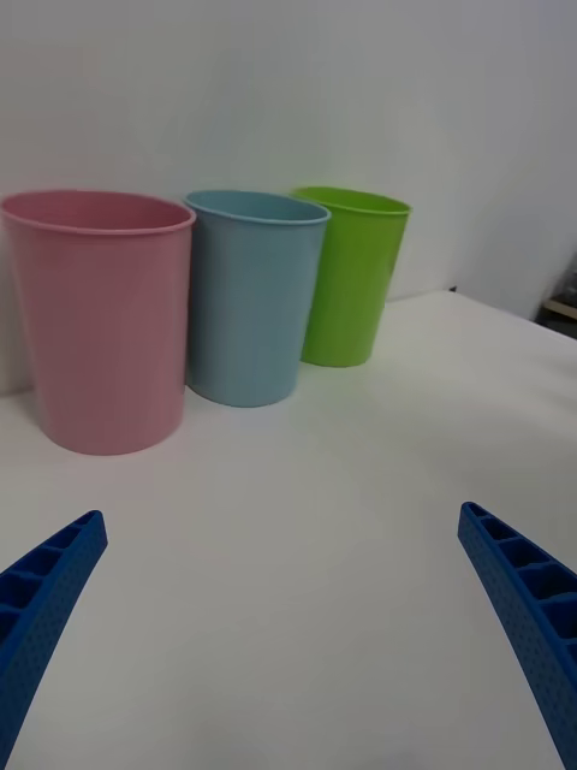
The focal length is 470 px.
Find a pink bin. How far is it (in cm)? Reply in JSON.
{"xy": [102, 303], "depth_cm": 38.8}
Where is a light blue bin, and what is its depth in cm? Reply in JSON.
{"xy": [253, 277], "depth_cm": 48.9}
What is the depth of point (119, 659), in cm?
30.2
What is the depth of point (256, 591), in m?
0.357
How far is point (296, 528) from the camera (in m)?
0.416
